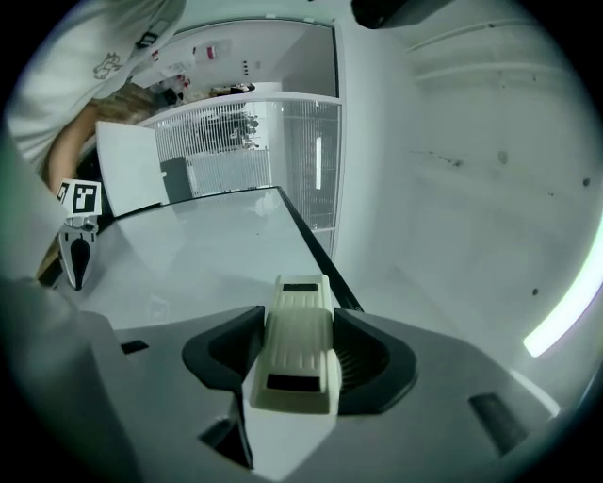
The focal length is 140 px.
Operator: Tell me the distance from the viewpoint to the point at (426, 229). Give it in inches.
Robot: 66 inches.
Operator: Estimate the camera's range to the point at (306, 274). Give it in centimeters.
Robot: 18 centimeters.
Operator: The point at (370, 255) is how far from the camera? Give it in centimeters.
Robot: 199 centimeters.
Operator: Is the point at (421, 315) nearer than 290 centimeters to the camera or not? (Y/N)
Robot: Y.
